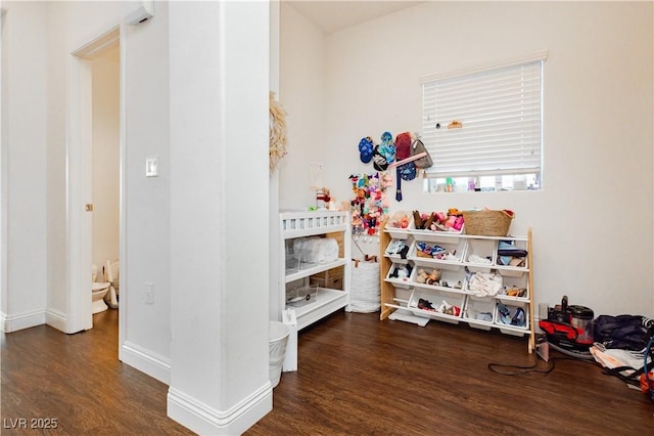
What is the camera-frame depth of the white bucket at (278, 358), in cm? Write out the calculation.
Edges: (274, 320), (274, 388)
True span parallel to the image plane ≈ 36.5 cm
Apparent span = 388 − 320 = 68 px
Focal length ≈ 320 px
Depth = focal length × true span ÷ apparent span = 320 × 36.5 ÷ 68 = 171.8 cm
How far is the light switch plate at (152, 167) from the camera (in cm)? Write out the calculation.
Edges: (152, 156), (152, 177)
True span parallel to the image plane ≈ 11.7 cm
Apparent span = 177 − 156 = 21 px
Depth = focal length × true span ÷ apparent span = 320 × 11.7 ÷ 21 = 178.3 cm
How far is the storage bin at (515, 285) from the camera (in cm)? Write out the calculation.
Edges: (498, 273), (528, 273)
True span parallel to the image plane ≈ 23.3 cm
Apparent span = 528 − 498 = 30 px
Depth = focal length × true span ÷ apparent span = 320 × 23.3 ÷ 30 = 248.5 cm
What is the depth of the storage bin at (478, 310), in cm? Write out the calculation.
Edges: (481, 297), (481, 329)
True span parallel to the image plane ≈ 27.0 cm
Apparent span = 329 − 297 = 32 px
Depth = focal length × true span ÷ apparent span = 320 × 27.0 ÷ 32 = 270.0 cm
